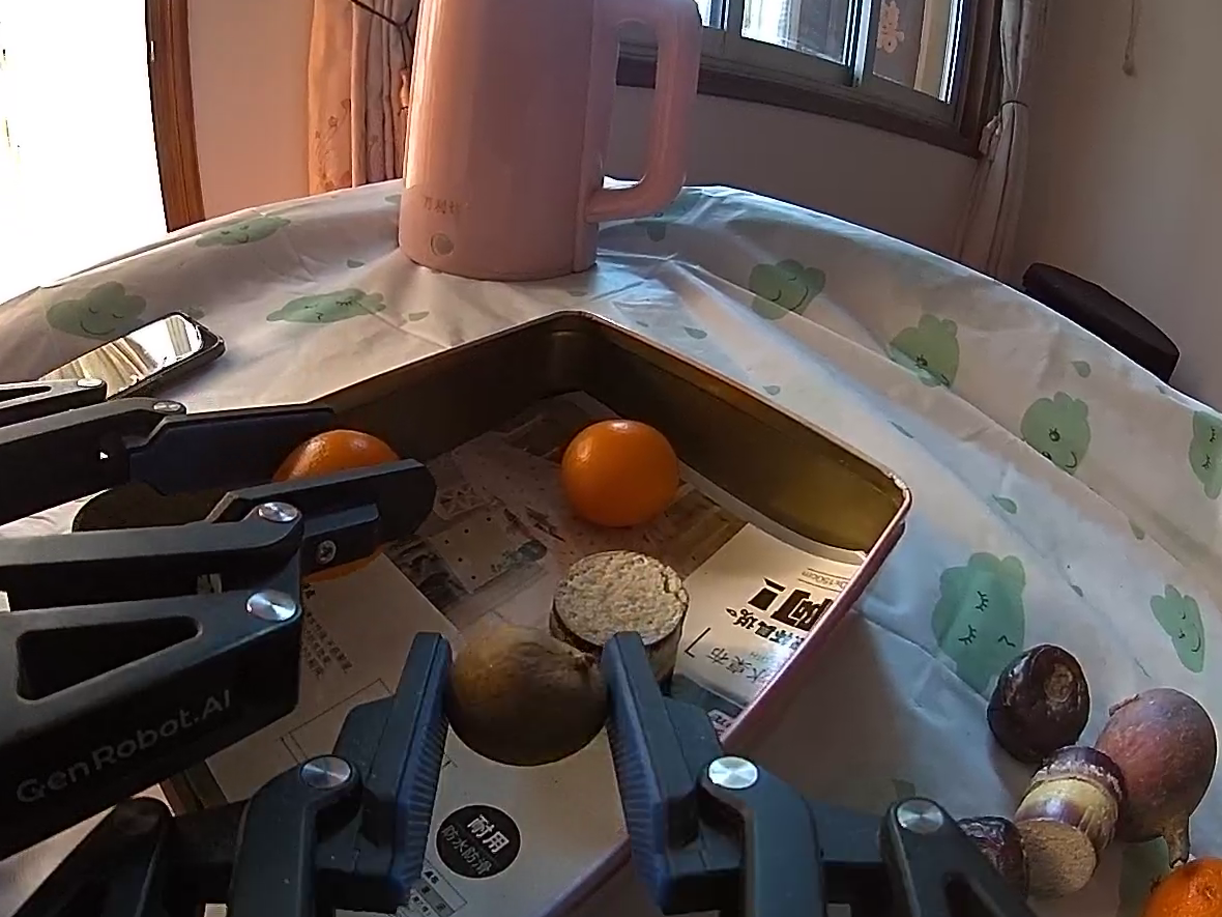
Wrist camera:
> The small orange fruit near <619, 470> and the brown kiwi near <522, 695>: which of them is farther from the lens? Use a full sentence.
Of the small orange fruit near <619, 470> and the brown kiwi near <522, 695>, the more distant from the viewpoint is the small orange fruit.
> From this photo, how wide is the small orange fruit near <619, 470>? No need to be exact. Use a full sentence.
The real-world width of the small orange fruit near <619, 470> is close to 4 centimeters.
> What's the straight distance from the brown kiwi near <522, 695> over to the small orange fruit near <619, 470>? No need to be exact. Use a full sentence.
A straight line from the brown kiwi near <522, 695> to the small orange fruit near <619, 470> would be 11 centimeters long.
